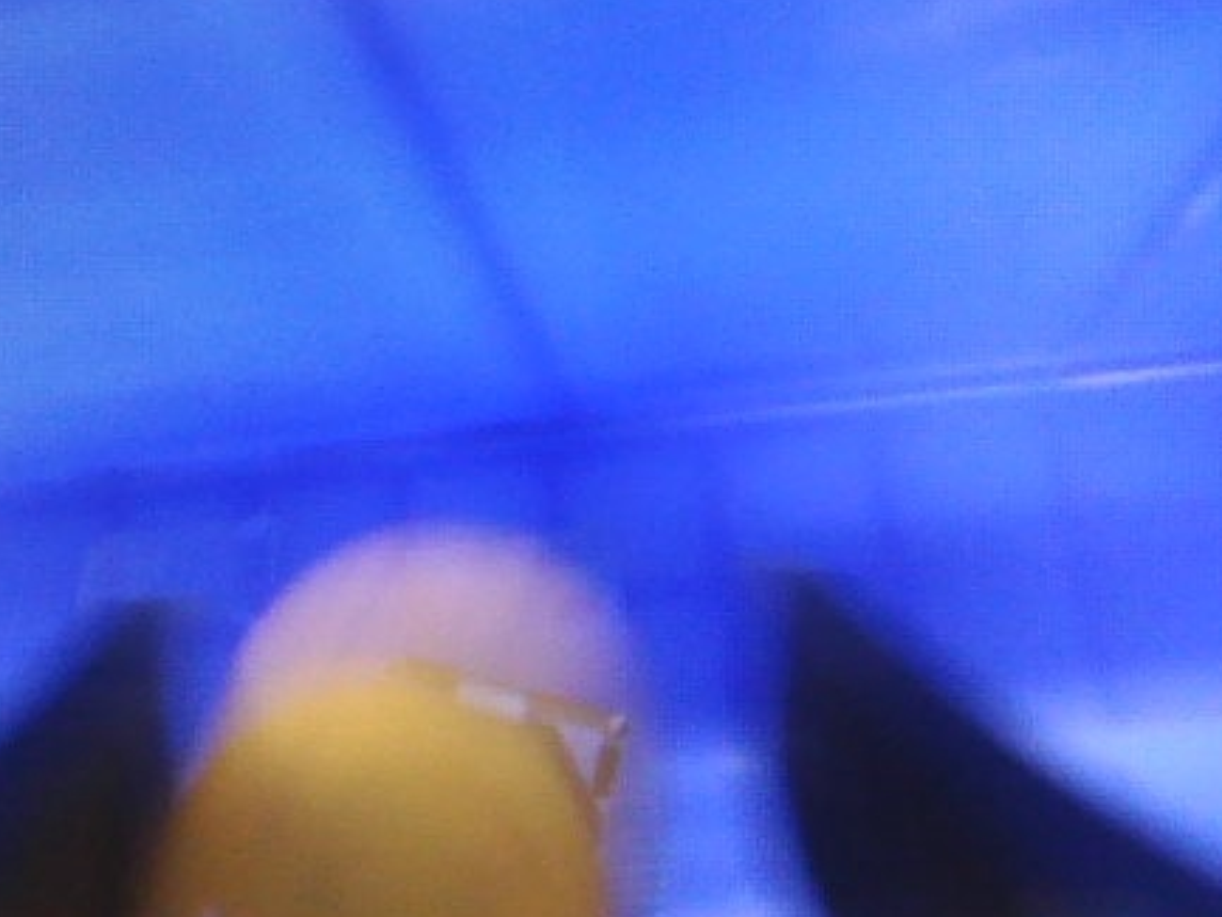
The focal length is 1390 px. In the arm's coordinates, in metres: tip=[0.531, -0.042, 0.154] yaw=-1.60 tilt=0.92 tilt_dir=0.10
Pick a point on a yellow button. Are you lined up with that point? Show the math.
Yellow button: pixel (399, 833)
Spot straight below the gripper: (478, 690)
Gap right in the picture ≈ -0.006 m
Gap up in the picture ≈ -0.011 m
Picture right, in the arm's axes = (cos(yaw), sin(yaw)) = (cos(-1.60), sin(-1.60)) = (-0.029, -1.000)
Picture up, in the arm's axes = (-sin(yaw), cos(yaw)) = (1.000, -0.029)
Move = gap right · picture right + gap up · picture up = -0.006 · (-0.029, -1.000) + (-0.011) · (1.000, -0.029) = (-0.011, 0.006) m
New position = tip + move = (0.531, -0.042) + (-0.011, 0.006) = (0.520, -0.036) m
Distance to move = √((-0.011)² + 0.006²) = 0.013 m
Lined up (within 0.02 m)? 0.013 < 0.02, so yes
